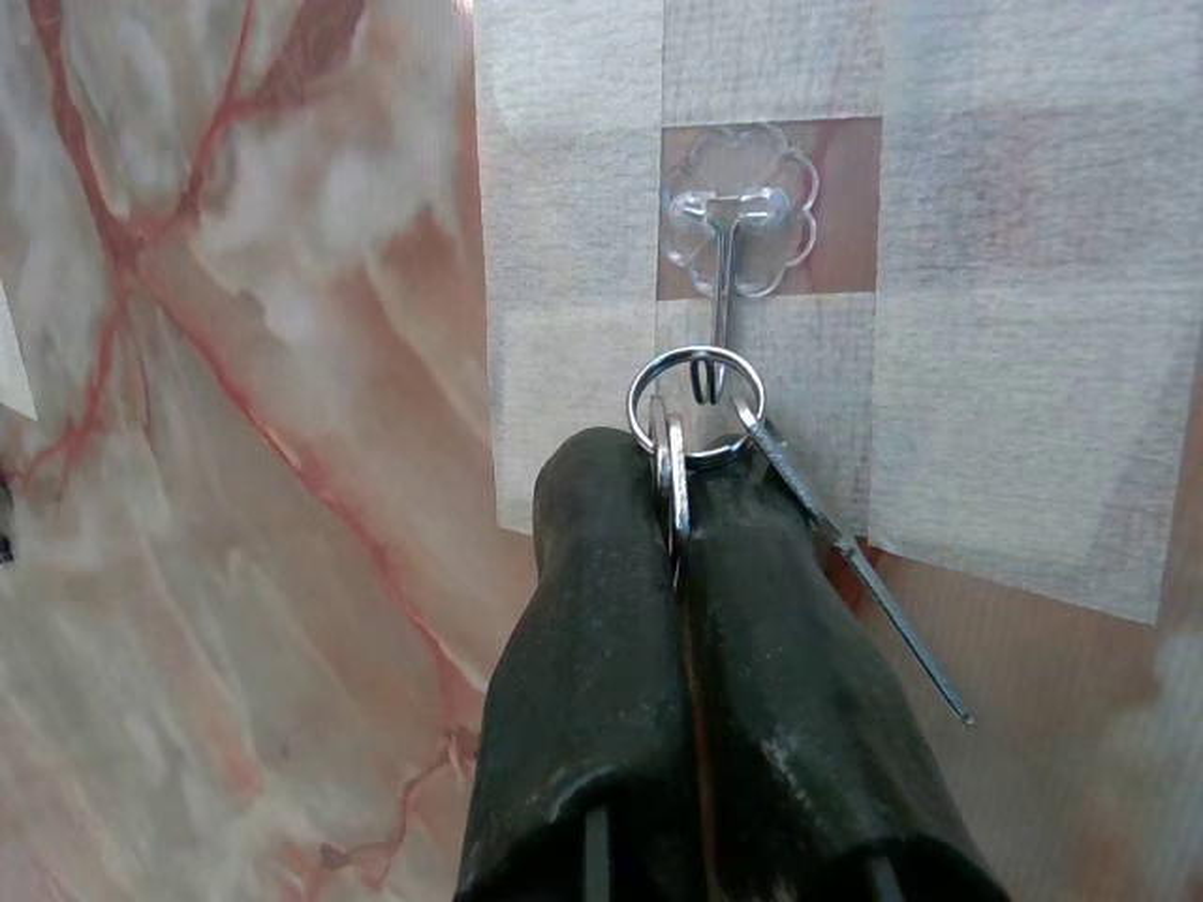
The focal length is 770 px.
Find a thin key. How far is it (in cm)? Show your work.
Pixel: (771, 442)
Edge pixels: (736, 398), (974, 720)
Span in the image = √((974 - 736)² + (720 - 398)²) = 400 px
Physical span ≈ 5.5 cm
Distance from the camera = focal length · physical span / span in the image = 770 · 5.5 / 400 = 10.6 cm
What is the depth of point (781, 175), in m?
0.10
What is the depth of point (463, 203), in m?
0.13
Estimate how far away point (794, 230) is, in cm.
10.0
